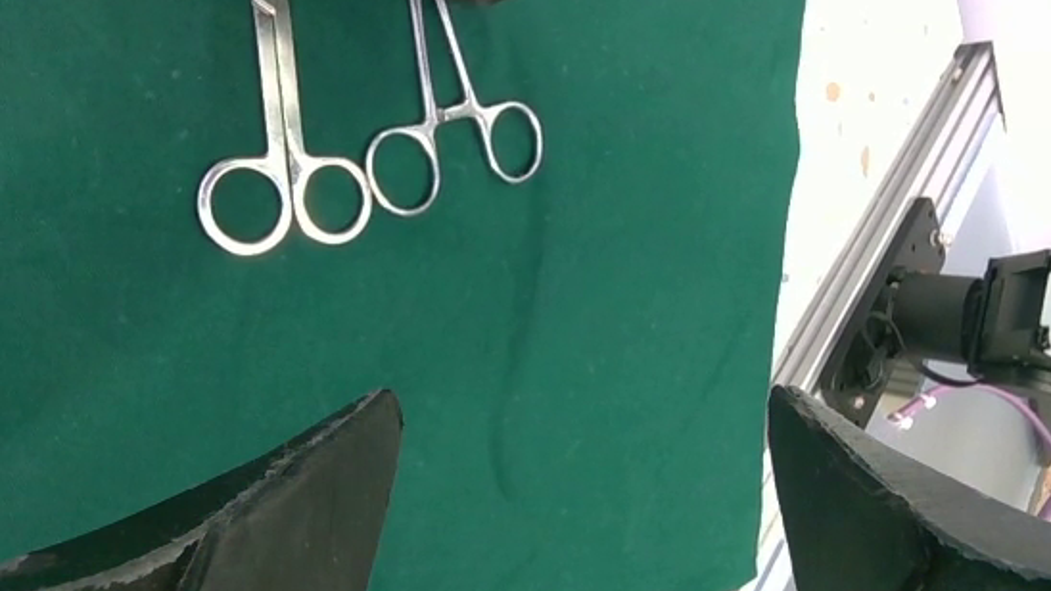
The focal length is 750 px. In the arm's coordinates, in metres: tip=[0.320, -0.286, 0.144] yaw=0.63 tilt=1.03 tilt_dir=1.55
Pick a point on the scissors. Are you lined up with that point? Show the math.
Scissors: pixel (282, 165)
Spot straight below the gripper: (309, 322)
Error right in the image: about -0.008 m
Error up in the image: about 0.049 m
Image right, in the arm's axes = (cos(yaw), sin(yaw)) = (cos(0.63), sin(0.63)) = (0.808, 0.589)
Image up, in the arm's axes = (-sin(yaw), cos(yaw)) = (-0.589, 0.808)
Move = error right * image right + error up * image up = -0.008 * (0.808, 0.589) + 0.049 * (-0.589, 0.808) = (-0.035, 0.035) m
Target = tip + move = (0.320, -0.286) + (-0.035, 0.035) = (0.285, -0.251) m
Length of the move = sqrt((-0.035)^2 + 0.035^2) = 0.049 m
Lined up (within 0.02 m)? 0.049 >= 0.02, so no
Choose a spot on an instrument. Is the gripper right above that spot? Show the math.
Instrument: pixel (470, 108)
Spot straight below the gripper: (309, 322)
Error right in the image: about 0.062 m
Error up in the image: about 0.073 m
Image right, in the arm's axes = (cos(yaw), sin(yaw)) = (cos(0.63), sin(0.63)) = (0.808, 0.589)
Image up, in the arm's axes = (-sin(yaw), cos(yaw)) = (-0.589, 0.808)
Move = error right * image right + error up * image up = 0.062 * (0.808, 0.589) + 0.073 * (-0.589, 0.808) = (0.007, 0.096) m
Target = tip + move = (0.320, -0.286) + (0.007, 0.096) = (0.327, -0.190) m
Length of the move = sqrt(0.007^2 + 0.096^2) = 0.096 m
Lined up (within 0.02 m)? 0.096 >= 0.02, so no
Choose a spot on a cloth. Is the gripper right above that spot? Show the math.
Cloth: pixel (564, 329)
Spot straight below the gripper: (309, 322)
Error right in the image: about 0.110 m
Error up in the image: about -0.016 m
Image right, in the arm's axes = (cos(yaw), sin(yaw)) = (cos(0.63), sin(0.63)) = (0.808, 0.589)
Image up, in the arm's axes = (-sin(yaw), cos(yaw)) = (-0.589, 0.808)
Move = error right * image right + error up * image up = 0.110 * (0.808, 0.589) + (-0.016) * (-0.589, 0.808) = (0.098, 0.052) m
Target = tip + move = (0.320, -0.286) + (0.098, 0.052) = (0.418, -0.234) m
Length of the move = sqrt(0.098^2 + 0.052^2) = 0.111 m
Lined up (within 0.02 m)? 0.111 >= 0.02, so no
